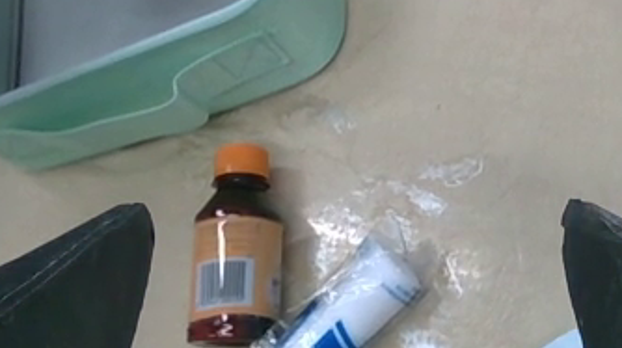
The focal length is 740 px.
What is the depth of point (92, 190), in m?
0.449
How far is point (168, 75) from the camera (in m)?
0.376
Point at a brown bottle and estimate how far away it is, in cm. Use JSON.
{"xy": [239, 227], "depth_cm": 35.1}
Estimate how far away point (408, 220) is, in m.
0.363
